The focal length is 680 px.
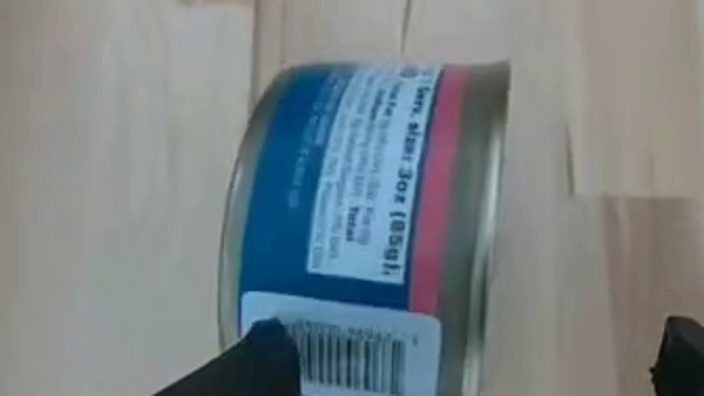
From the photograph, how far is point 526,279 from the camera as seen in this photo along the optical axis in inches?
7.18

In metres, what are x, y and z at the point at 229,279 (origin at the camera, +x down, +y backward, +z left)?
(0.014, -0.115, 0.020)

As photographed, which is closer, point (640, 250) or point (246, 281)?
point (246, 281)

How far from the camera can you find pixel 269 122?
0.121 metres

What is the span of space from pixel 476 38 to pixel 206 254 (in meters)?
0.099

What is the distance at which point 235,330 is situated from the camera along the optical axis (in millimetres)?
115

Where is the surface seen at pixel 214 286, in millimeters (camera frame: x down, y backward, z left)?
(24, -189, 37)

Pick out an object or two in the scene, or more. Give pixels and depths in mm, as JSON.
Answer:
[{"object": "tin", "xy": [361, 260], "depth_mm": 107}]

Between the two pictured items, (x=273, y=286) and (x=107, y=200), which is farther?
(x=107, y=200)

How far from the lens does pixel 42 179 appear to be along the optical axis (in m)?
0.200

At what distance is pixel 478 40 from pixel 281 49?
0.189ft

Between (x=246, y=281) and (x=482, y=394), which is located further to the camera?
(x=482, y=394)

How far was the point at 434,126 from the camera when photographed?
0.112 m

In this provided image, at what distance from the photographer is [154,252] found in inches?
7.59

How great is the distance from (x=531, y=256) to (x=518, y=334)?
0.85 inches

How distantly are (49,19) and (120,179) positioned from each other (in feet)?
0.178

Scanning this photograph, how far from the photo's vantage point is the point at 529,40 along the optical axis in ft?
0.649

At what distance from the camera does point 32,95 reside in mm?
206
